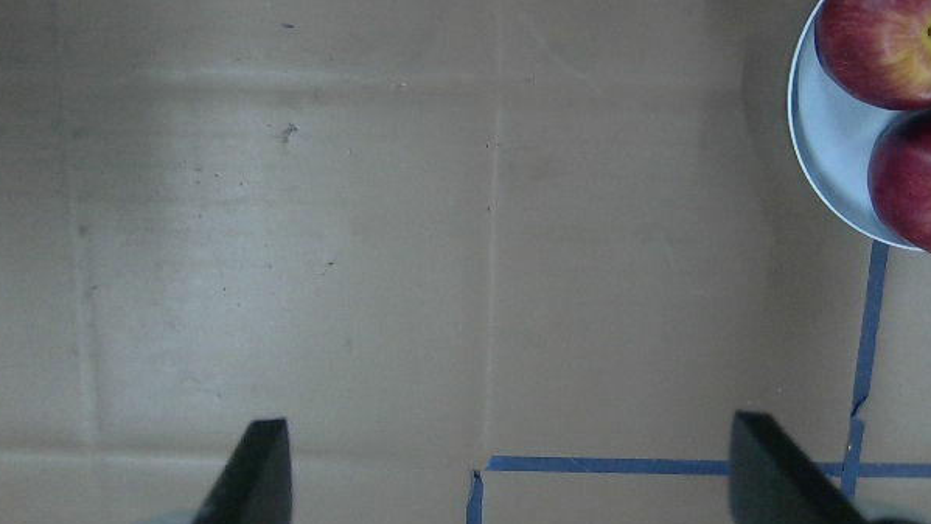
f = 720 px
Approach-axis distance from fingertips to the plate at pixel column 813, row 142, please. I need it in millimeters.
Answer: 255
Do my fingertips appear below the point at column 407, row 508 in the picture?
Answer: No.
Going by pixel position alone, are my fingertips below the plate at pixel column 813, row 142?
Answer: Yes.
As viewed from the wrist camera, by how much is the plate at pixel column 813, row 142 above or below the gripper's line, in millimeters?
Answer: up by 52
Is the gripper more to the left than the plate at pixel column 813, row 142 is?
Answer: Yes.
